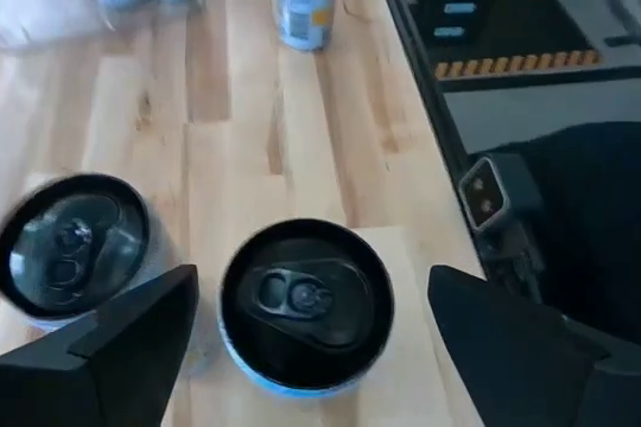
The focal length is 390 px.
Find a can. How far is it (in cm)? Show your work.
Position in the image: (311, 23)
Edge pixels: (277, 25), (331, 25)
Size in the image = 331 - 277 = 54 px
Actual size ≈ 5.5 cm
Distance = focal length * actual size / size in the image = 390 * 5.5 / 54 = 39.7 cm
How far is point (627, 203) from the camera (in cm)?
32.2
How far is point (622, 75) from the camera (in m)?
0.39
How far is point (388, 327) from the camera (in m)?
0.12
